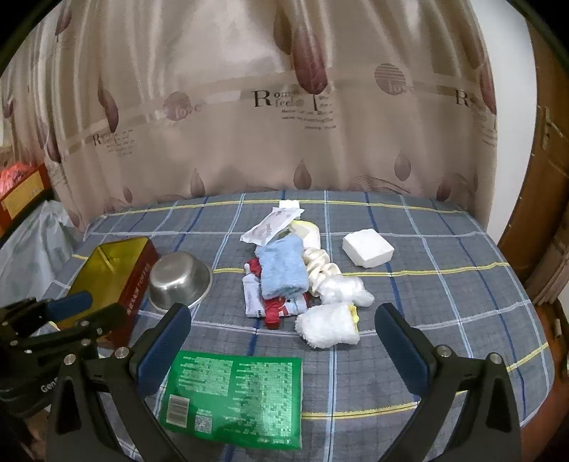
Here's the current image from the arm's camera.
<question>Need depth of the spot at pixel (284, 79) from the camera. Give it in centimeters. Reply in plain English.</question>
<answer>In this image, the depth of the spot at pixel (284, 79) is roughly 37.4 centimeters.</answer>
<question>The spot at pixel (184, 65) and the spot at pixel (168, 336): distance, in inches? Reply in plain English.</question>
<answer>The spot at pixel (184, 65) and the spot at pixel (168, 336) sit about 21.8 inches from each other.</answer>
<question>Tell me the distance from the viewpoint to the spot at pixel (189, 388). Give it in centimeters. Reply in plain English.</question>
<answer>The camera sees the spot at pixel (189, 388) at a depth of 15.8 centimeters.</answer>
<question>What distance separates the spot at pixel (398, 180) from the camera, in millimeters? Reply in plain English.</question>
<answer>The camera is separated from the spot at pixel (398, 180) by 512 millimeters.</answer>
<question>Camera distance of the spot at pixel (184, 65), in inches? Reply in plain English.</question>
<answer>The z-distance from the camera to the spot at pixel (184, 65) is 13.7 inches.</answer>
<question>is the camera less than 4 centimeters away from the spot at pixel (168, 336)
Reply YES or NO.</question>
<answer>NO</answer>
